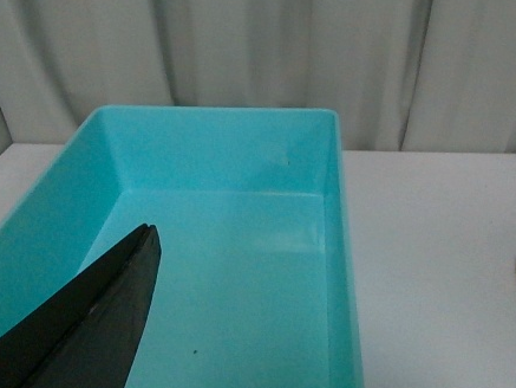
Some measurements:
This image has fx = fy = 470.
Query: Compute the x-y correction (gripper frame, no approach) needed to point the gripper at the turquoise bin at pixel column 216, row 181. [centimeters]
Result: The sideways and vertical offset from the gripper's axis to the turquoise bin at pixel column 216, row 181 is 9.5 centimetres left and 22.9 centimetres down.
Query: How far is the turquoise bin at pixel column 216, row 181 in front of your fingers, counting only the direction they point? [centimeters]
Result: Estimated 32.7 centimetres.
